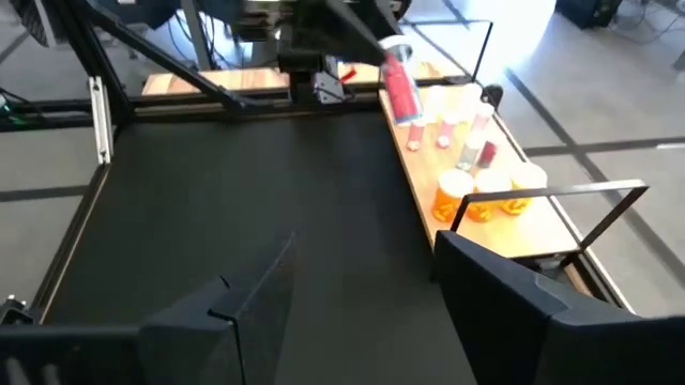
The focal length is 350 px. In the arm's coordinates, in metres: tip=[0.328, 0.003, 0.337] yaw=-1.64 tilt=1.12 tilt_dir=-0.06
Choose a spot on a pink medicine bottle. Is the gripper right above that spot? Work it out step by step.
Pink medicine bottle: at (399, 82)
Going straight down, the gripper lands: below the picture
Gap right in the picture ≈ 0.031 m
Gap up in the picture ≈ 0.171 m
Picture right, in the arm's axes = (cos(yaw), sin(yaw)) = (cos(-1.64), sin(-1.64)) = (-0.069, -0.998)
Picture up, in the arm's axes = (-sin(yaw), cos(yaw)) = (0.998, -0.069)
Move = gap right · picture right + gap up · picture up = 0.031 · (-0.069, -0.998) + 0.171 · (0.998, -0.069) = (0.169, -0.043) m
Goal = tip + move = (0.328, 0.003) + (0.169, -0.043) = (0.497, -0.040) m
Distance to move = √(0.169² + (-0.043)²) = 0.174 m
Lined up (within 0.02 m)? 0.174 ≥ 0.02, so no
